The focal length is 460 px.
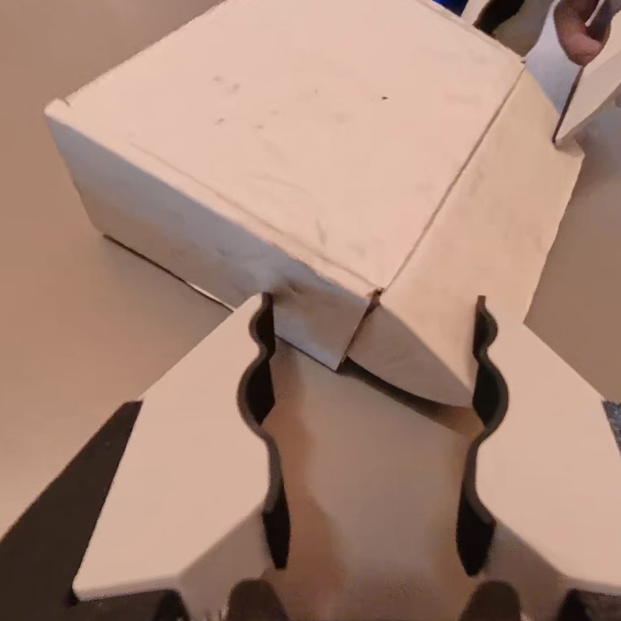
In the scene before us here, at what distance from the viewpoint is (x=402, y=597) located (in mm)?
136

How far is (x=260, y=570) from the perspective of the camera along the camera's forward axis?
7.2 cm

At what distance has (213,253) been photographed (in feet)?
0.50

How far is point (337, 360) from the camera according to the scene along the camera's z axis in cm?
16.2

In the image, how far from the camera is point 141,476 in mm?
79

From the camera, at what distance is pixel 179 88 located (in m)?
0.16

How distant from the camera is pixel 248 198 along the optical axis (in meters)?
0.14

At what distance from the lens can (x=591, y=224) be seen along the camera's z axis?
0.24 m

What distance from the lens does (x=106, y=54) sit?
0.24m
